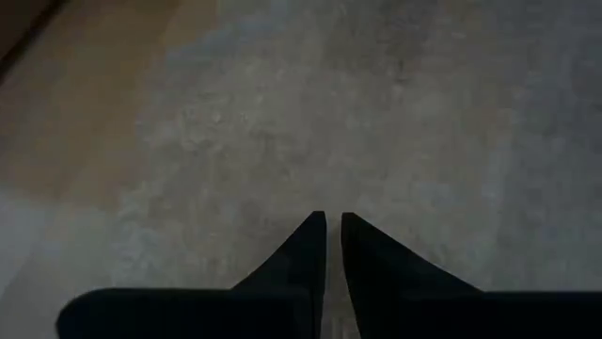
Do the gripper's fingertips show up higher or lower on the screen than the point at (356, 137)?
The gripper's fingertips are lower in the picture.
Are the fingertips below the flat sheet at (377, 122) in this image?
Yes.
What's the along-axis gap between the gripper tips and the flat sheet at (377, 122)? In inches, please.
Along the gripper's pointing direction, the flat sheet at (377, 122) lies ahead of the fingertips by 1.2 in.
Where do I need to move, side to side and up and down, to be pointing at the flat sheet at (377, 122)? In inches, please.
To aim the arm at the flat sheet at (377, 122), jog it 0.8 in to the right and 1.2 in up.
